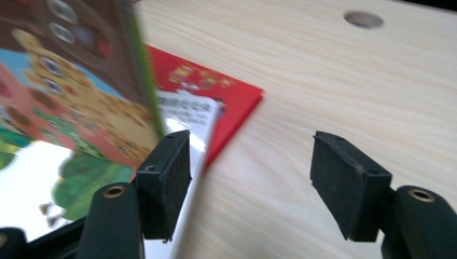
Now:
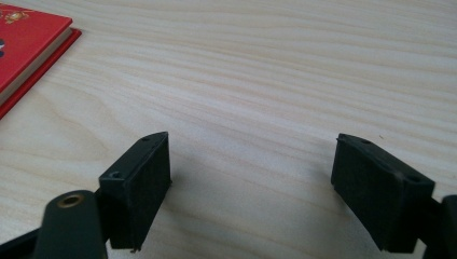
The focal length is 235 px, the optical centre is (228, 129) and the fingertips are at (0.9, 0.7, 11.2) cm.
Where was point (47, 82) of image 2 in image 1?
[246, 133]
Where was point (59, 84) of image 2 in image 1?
[255, 137]
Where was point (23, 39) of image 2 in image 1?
[235, 100]
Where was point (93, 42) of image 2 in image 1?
[272, 107]
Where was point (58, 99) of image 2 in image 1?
[256, 148]
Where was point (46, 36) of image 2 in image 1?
[249, 100]
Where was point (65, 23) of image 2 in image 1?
[258, 91]
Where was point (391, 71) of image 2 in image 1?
out of view
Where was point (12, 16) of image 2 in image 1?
[224, 82]
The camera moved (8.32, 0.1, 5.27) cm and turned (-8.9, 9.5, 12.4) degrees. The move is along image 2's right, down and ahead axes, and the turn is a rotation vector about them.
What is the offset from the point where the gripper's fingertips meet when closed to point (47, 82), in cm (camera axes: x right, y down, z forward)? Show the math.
In image 1: (246, 133)
Lens distortion: small
Without the rotation = (246, 133) rotated by (8.9, -9.5, -12.4) degrees = (204, 97)
Shift in x = 204 - 47 = 157 px
Pixels from centre = 204 - 228 = -24 px
Depth = (focal length · move right - pixels from centre · move ahead) / shift = (235 · 8.32 - (-24) · 5.27) / 157 = (1955.2 - (-126.48)) / 157 = 2081.68 / 157 = 13.3 cm
Right of the camera = (x - centre x) · depth / focal length = (47 - 228) · 13.3 / 235 = -10.2 cm
Down from the camera = (y - centre y) · depth / focal length = (82 - 129) · 13.3 / 235 = -2.7 cm
Offset = (right, down, depth) - fingertips = (-10.2, -2.7, 13.3) - (0.9, 0.7, 11.2) = (-11.1, -3.4, 2.1) cm
Between the fingers? no
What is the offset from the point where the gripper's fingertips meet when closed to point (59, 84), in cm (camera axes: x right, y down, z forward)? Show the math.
In image 1: (255, 137)
Lens distortion: small
Without the rotation = (255, 137) rotated by (8.9, -9.5, -12.4) degrees = (213, 99)
Shift in x = 213 - 59 = 154 px
Pixels from centre = 213 - 228 = -15 px
Depth = (focal length · move right - pixels from centre · move ahead) / shift = (235 · 8.32 - (-15) · 5.27) / 154 = (1955.2 - (-79.05)) / 154 = 2034.25 / 154 = 13.2 cm
Right of the camera = (x - centre x) · depth / focal length = (59 - 228) · 13.2 / 235 = -9.5 cm
Down from the camera = (y - centre y) · depth / focal length = (84 - 129) · 13.2 / 235 = -2.5 cm
Offset = (right, down, depth) - fingertips = (-9.5, -2.5, 13.2) - (0.9, 0.7, 11.2) = (-10.4, -3.2, 2.0) cm
Between the fingers? no
